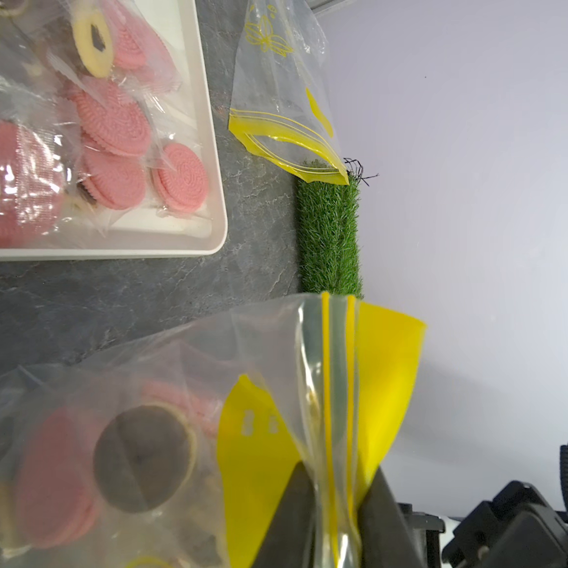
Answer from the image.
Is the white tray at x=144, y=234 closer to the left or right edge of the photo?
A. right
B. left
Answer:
B.
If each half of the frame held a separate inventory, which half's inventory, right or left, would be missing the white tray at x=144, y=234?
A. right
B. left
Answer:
A.
